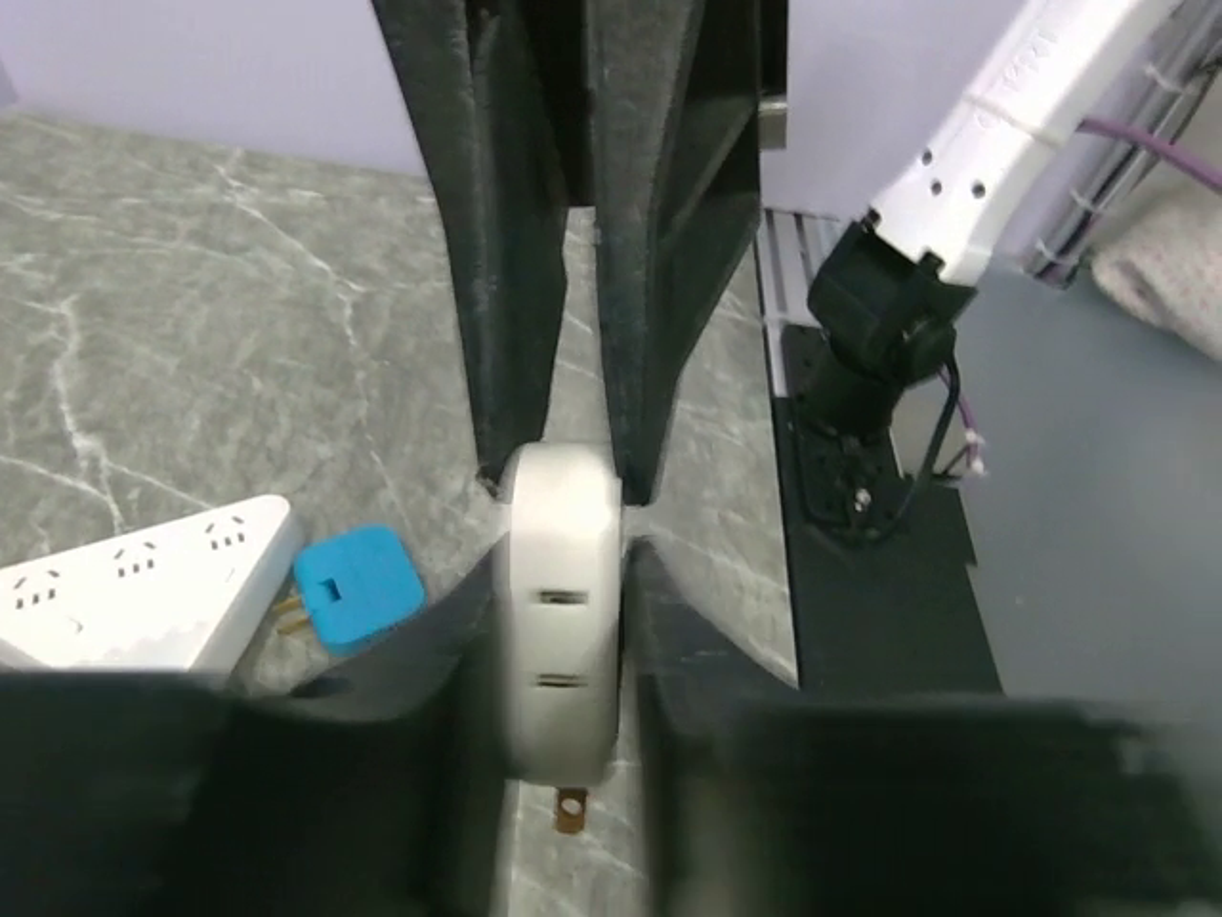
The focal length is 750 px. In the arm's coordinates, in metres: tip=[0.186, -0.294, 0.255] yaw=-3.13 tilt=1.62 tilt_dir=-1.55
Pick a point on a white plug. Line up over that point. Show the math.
White plug: at (562, 549)
Spot straight below the gripper: (578, 552)
Gap right in the picture ≈ -0.004 m
Gap up in the picture ≈ -0.025 m
Picture right, in the arm's axes = (cos(yaw), sin(yaw)) = (cos(-3.13), sin(-3.13)) = (-1.000, -0.012)
Picture up, in the arm's axes = (-sin(yaw), cos(yaw)) = (0.012, -1.000)
Move = gap right * picture right + gap up * picture up = -0.004 * (-1.000, -0.012) + (-0.025) * (0.012, -1.000) = (0.004, 0.025) m
New position = tip + move = (0.186, -0.294) + (0.004, 0.025) = (0.190, -0.269) m
Distance to move = sqrt(0.004^2 + 0.025^2) = 0.025 m
Lined up to begin with (within 0.02 m)? 0.025 >= 0.02, so no
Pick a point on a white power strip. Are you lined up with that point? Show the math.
White power strip: at (172, 597)
Spot straight below the gripper: (578, 552)
Gap right in the picture ≈ -0.179 m
Gap up in the picture ≈ 0.097 m (measured in the arm's xy plane; from this camera angle, the point appears below the landing spot)
Picture right, in the arm's axes = (cos(yaw), sin(yaw)) = (cos(-3.13), sin(-3.13)) = (-1.000, -0.012)
Picture up, in the arm's axes = (-sin(yaw), cos(yaw)) = (0.012, -1.000)
Move = gap right * picture right + gap up * picture up = -0.179 * (-1.000, -0.012) + 0.097 * (0.012, -1.000) = (0.180, -0.095) m
New position = tip + move = (0.186, -0.294) + (0.180, -0.095) = (0.366, -0.389) m
Distance to move = sqrt(0.180^2 + (-0.095)^2) = 0.204 m
Lined up (within 0.02 m)? 0.204 >= 0.02, so no
